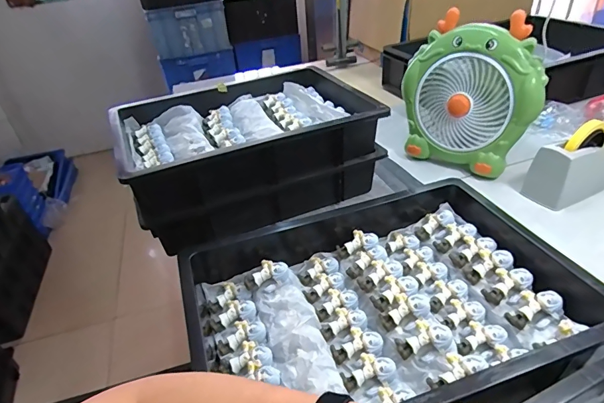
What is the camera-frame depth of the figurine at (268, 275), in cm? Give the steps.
Edge pixels: (244, 282), (288, 266)
Physical span parallel to the image plane ≈ 6.7 cm
Apparent span = √((288 − 244)² + (282 − 266)²) = 47 px
Focal length ≈ 380 px
Distance = focal length × physical span ÷ apparent span = 380 × 6.7 ÷ 47 = 54.2 cm
